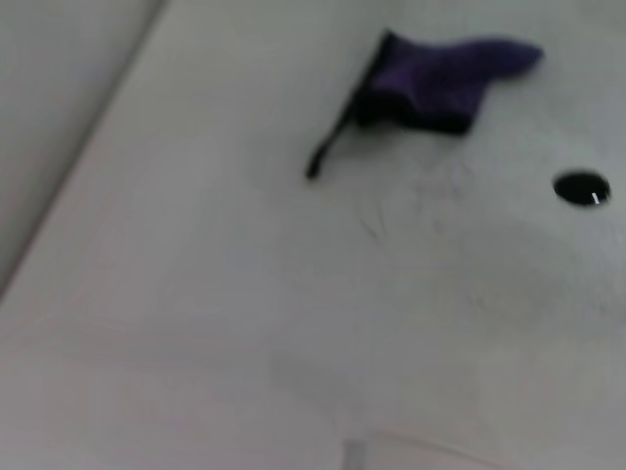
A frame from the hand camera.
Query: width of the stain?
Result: 3.4 cm
